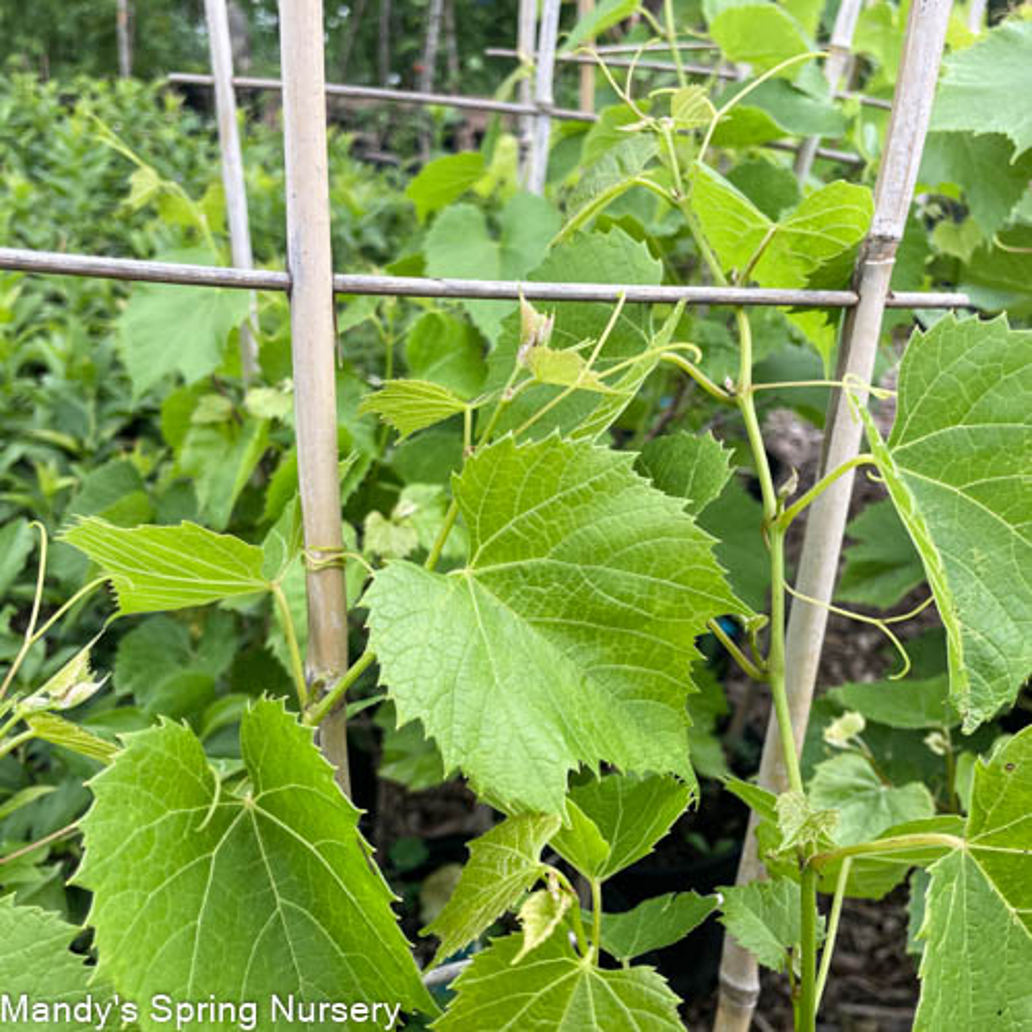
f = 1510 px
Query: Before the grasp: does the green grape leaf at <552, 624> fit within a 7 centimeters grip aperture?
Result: No
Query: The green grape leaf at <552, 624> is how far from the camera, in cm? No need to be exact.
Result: 52 centimeters
